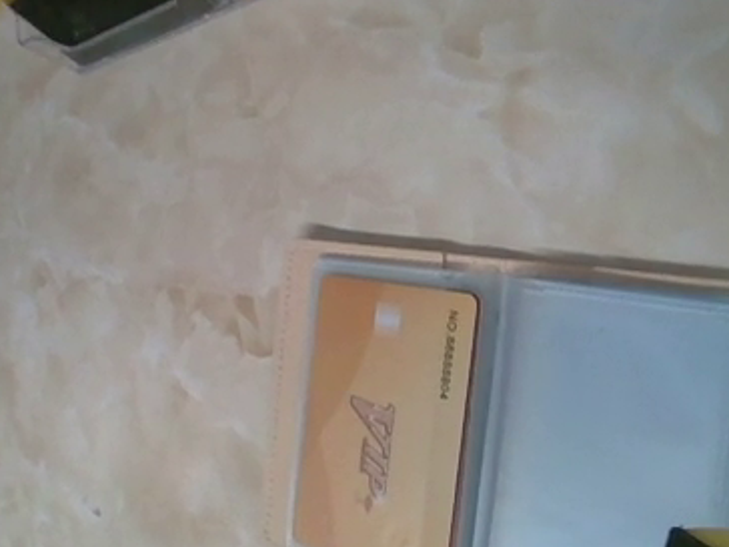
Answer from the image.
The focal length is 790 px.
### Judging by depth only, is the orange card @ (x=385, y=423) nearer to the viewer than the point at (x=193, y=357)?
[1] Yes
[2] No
[1]

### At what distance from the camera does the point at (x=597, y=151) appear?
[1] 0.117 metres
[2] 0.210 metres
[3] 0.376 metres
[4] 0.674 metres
[2]

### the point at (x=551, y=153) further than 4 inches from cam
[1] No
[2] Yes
[2]

